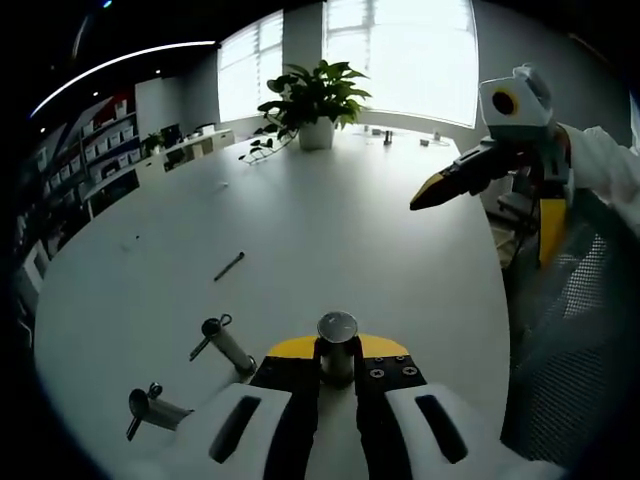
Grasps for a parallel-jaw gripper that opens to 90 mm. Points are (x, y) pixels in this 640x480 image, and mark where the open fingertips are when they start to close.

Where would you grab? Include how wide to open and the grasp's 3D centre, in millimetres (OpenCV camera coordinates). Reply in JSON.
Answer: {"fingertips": [[224, 389], [239, 324]], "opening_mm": 50, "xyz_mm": [-67, 73, 113]}

